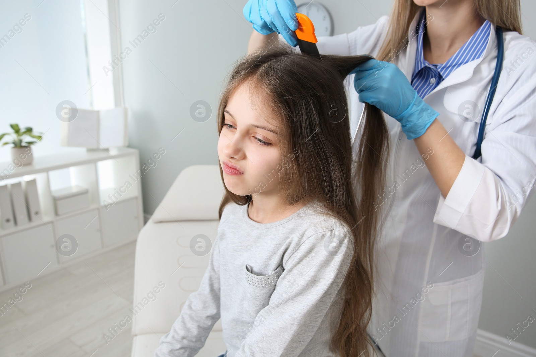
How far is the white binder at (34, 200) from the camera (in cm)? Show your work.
Edge pixels: (30, 180), (36, 221)
Real span ≈ 26.2 cm
Span in pixels = √((36 − 30)² + (221 − 180)²) = 41 px
Focal length ≈ 340 px
Depth = focal length × real span / span in pixels = 340 × 26.2 / 41 = 217.3 cm
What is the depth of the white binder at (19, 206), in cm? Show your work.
Edge pixels: (16, 183), (23, 224)
Real span ≈ 25.7 cm
Span in pixels = √((23 − 16)² + (224 − 183)²) = 42 px
Depth = focal length × real span / span in pixels = 340 × 25.7 / 42 = 208.0 cm
